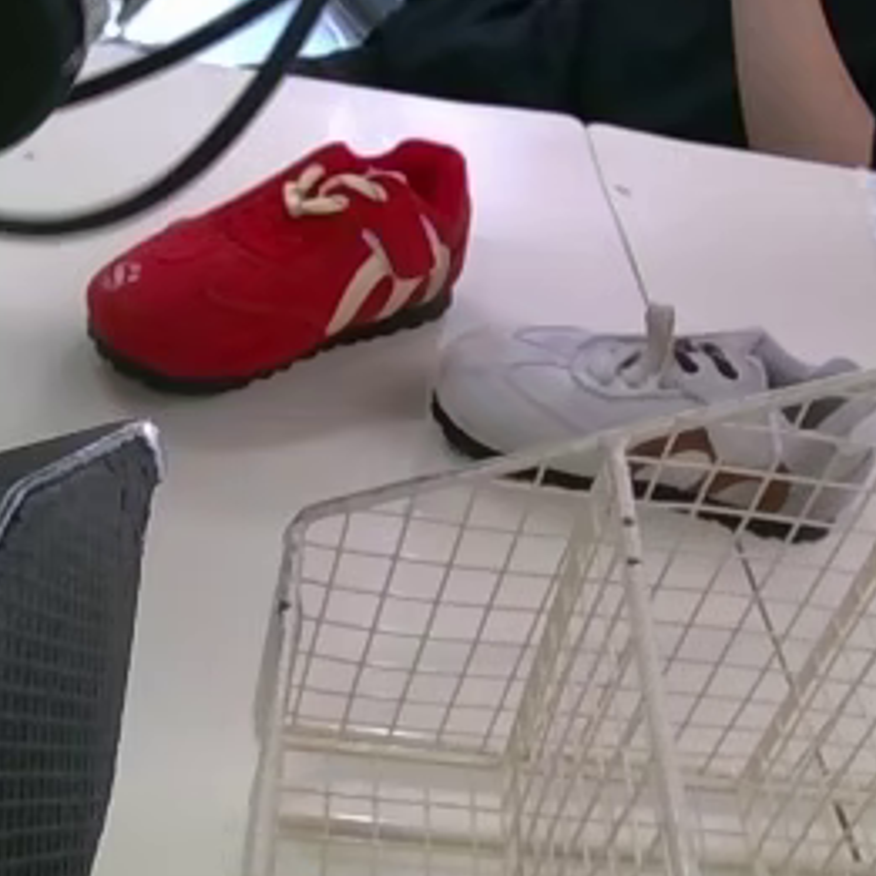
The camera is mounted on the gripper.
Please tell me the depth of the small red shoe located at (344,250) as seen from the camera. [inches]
Roughly 19.2 in from the viewpoint.
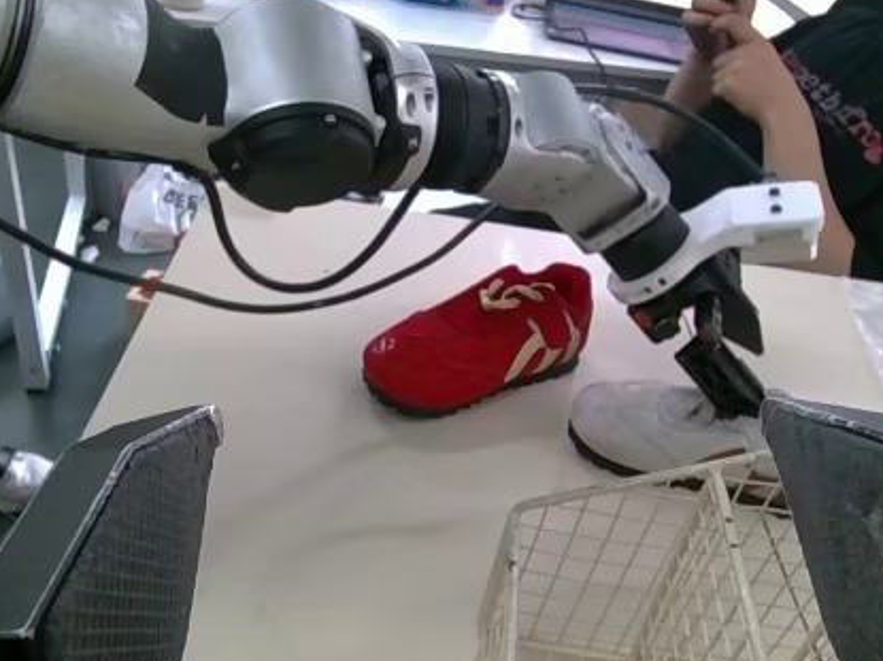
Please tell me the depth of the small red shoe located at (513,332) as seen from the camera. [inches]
Roughly 19.9 in from the viewpoint.
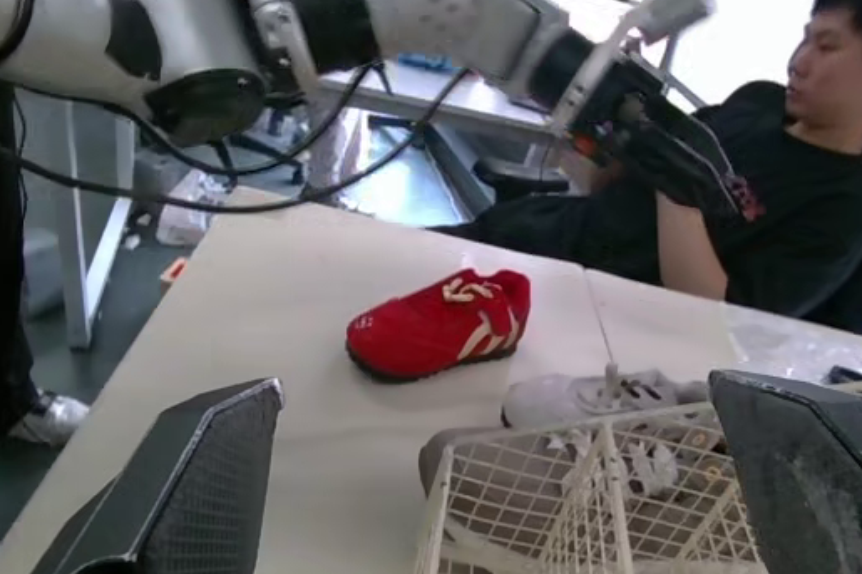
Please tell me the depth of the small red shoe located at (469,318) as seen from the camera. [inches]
Roughly 20.0 in from the viewpoint.
